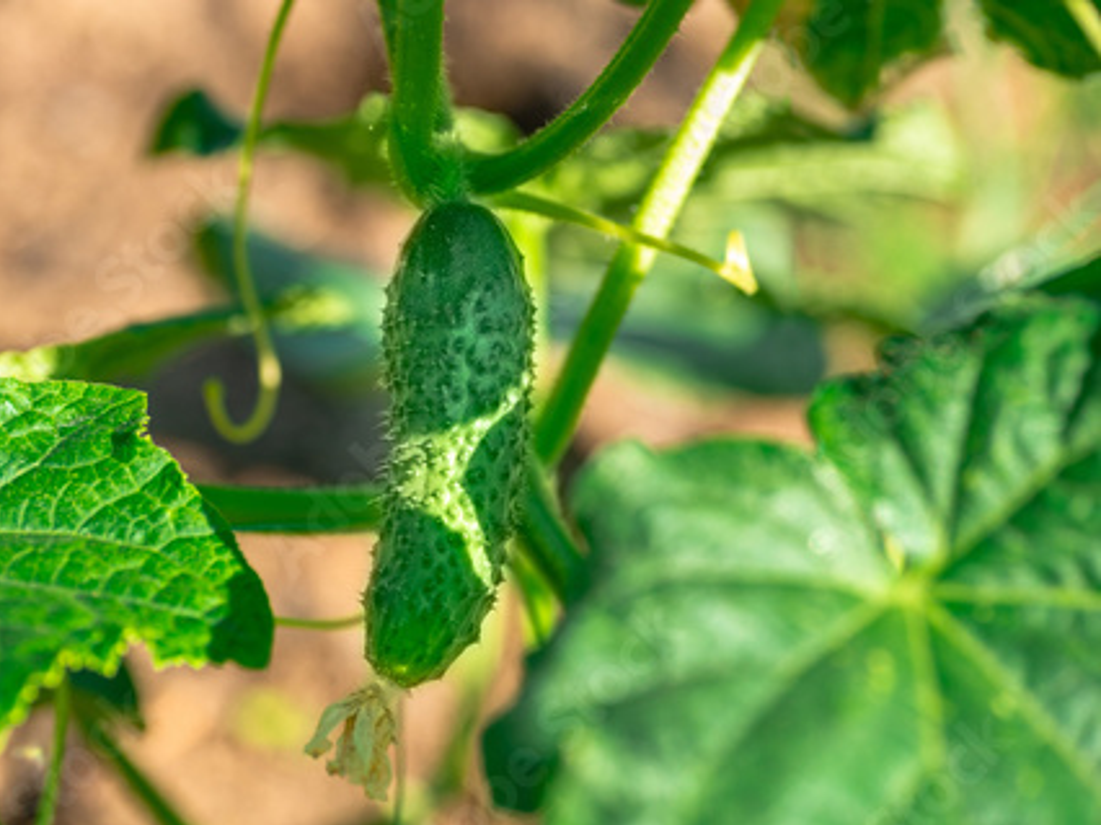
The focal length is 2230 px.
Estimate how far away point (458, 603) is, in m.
0.399
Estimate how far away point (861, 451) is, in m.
0.417
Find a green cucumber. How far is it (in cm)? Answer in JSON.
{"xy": [448, 440], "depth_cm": 40.9}
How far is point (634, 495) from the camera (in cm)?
40.2
